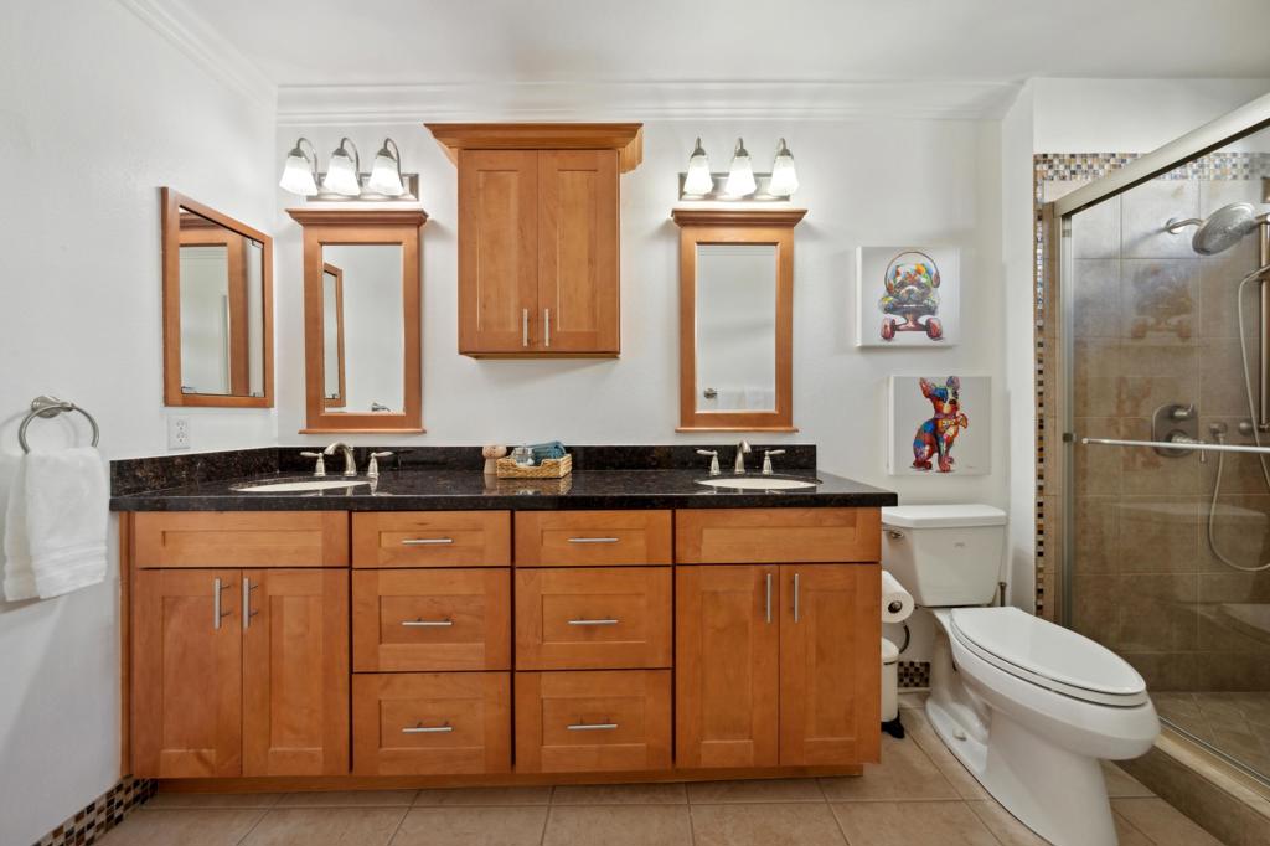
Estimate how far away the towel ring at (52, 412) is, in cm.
108.6
